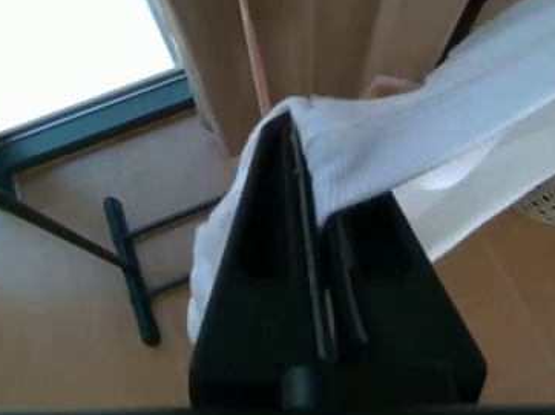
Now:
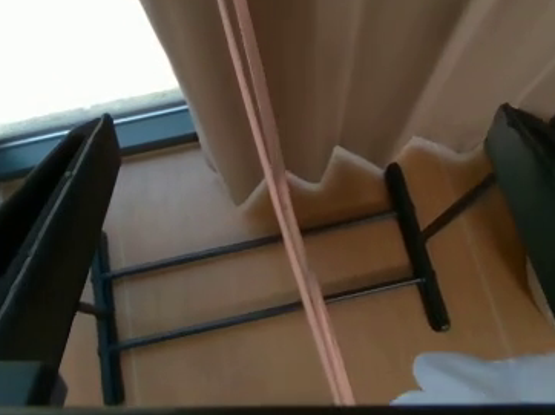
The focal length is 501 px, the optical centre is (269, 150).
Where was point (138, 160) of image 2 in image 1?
[136, 134]
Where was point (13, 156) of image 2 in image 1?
[19, 149]
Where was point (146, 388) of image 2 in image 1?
[178, 325]
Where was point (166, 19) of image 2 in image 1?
out of view
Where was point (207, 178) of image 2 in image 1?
[203, 140]
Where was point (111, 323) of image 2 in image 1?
[137, 275]
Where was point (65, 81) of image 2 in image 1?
[62, 70]
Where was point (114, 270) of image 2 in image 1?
[132, 230]
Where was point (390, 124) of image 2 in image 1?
[354, 60]
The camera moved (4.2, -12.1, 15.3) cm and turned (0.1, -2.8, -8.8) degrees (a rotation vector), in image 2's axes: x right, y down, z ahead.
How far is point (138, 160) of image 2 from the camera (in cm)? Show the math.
Match in image 1: (136, 134)
Lens distortion: small
Corrected for the turn = (136, 134) rotated by (-0.1, 2.8, 8.8) degrees = (166, 117)
Disparity in y = 117 - 160 = -43 px
Pixels from centre = 117 - 150 = -33 px
Depth = (focal length * move down - pixels from centre * move ahead) / disparity = (501 * (-12.1) - (-33) * 15.3) / (-43) = (-6062.1 - (-504.9)) / (-43) = -5557.2 / (-43) = 129.2 cm
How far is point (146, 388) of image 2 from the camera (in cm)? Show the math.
Match in image 1: (178, 325)
Lens distortion: small
Corrected for the turn = (178, 325) rotated by (-0.1, 2.8, 8.8) degrees = (177, 310)
Disparity in y = 310 - 388 = -78 px
Pixels from centre = 310 - 150 = 160 px
Depth = (focal length * move down - pixels from centre * move ahead) / disparity = (501 * (-12.1) - 160 * 15.3) / (-78) = (-6062.1 - 2448) / (-78) = -8510.1 / (-78) = 109.1 cm
